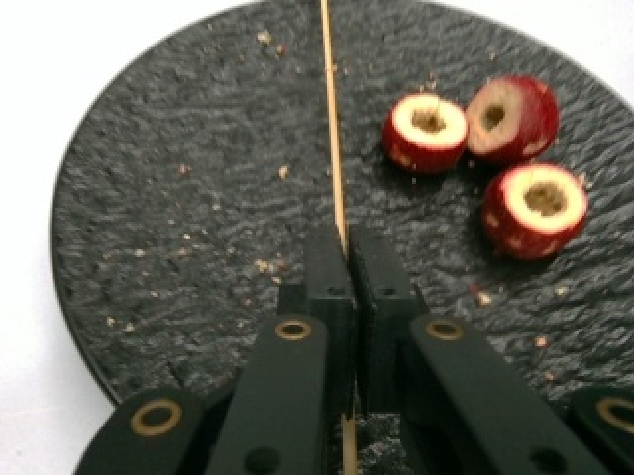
Operator: Can you tell if the skewer at (333, 129) is closer to the camera than the plate at (167, 238)? Reply YES or NO.
Robot: NO
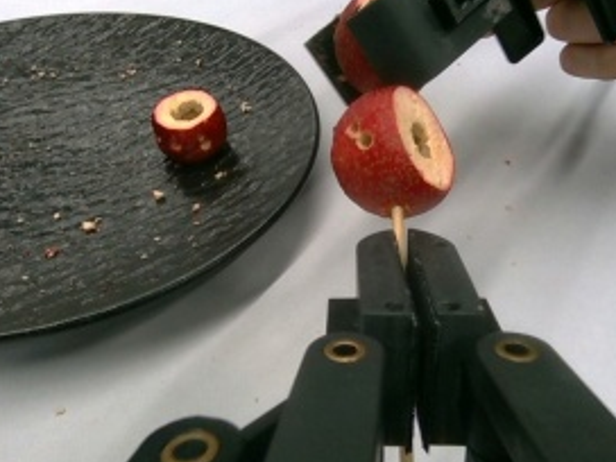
Operator: Can you tell if the spot at pixel (241, 388) is closer to the camera than the spot at pixel (5, 211)? Reply YES or NO.
Robot: YES
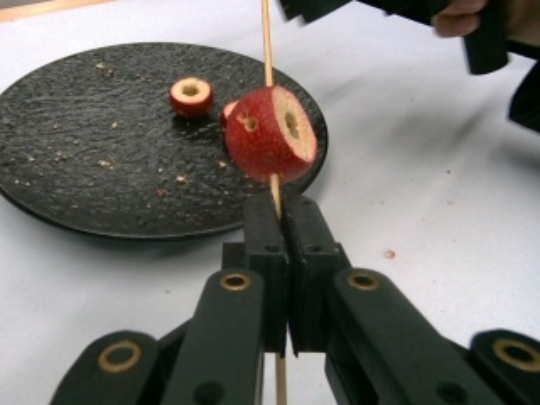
Operator: Can you tell if the spot at pixel (417, 174) is closer to the camera than the spot at pixel (297, 210)? Reply YES or NO.
Robot: NO
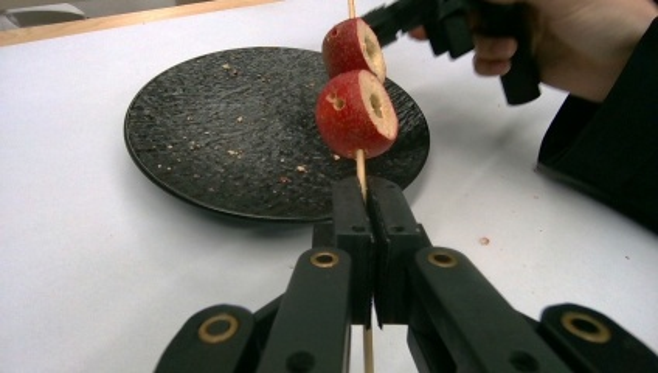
Operator: Can you tell if the black plate at (218, 140) is closer to the camera than the spot at pixel (277, 219)? Reply YES or NO.
Robot: NO
